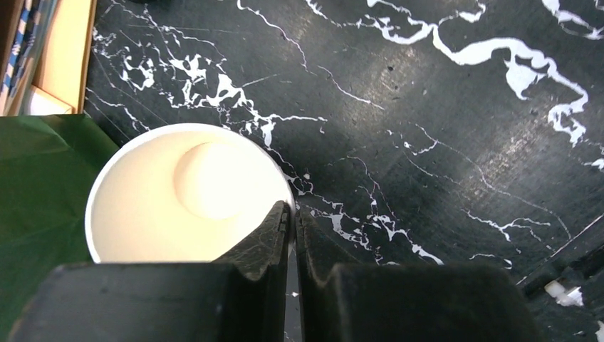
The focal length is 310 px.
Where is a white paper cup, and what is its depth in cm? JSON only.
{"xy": [189, 187], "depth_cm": 17.5}
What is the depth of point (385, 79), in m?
0.20
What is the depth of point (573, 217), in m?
0.17
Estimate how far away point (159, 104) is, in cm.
27.3
